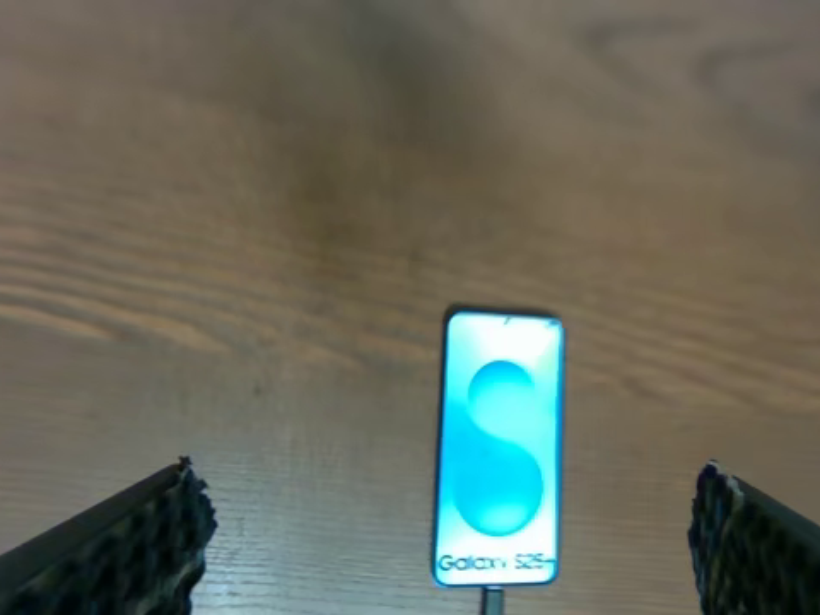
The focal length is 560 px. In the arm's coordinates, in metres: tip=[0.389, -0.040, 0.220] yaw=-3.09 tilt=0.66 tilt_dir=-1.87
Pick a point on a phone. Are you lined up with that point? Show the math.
Phone: pixel (499, 424)
Going straight down, the gripper lands at: (350, 429)
Error right in the picture ~ 0.088 m
Error up in the picture ~ 0.002 m
Picture right, in the arm's axes = (cos(yaw), sin(yaw)) = (cos(-3.09), sin(-3.09)) = (-0.999, -0.052)
Picture up, in the arm's axes = (-sin(yaw), cos(yaw)) = (0.052, -0.999)
Move = error right * picture right + error up * picture up = 0.088 * (-0.999, -0.052) + 0.002 * (0.052, -0.999) = (-0.088, -0.007) m
Target = tip + move = (0.389, -0.040) + (-0.088, -0.007) = (0.301, -0.047) m
Distance to move = sqrt((-0.088)**2 + (-0.007)**2) = 0.088 m
Lined up (within 0.02 m)? 0.088 >= 0.02, so no
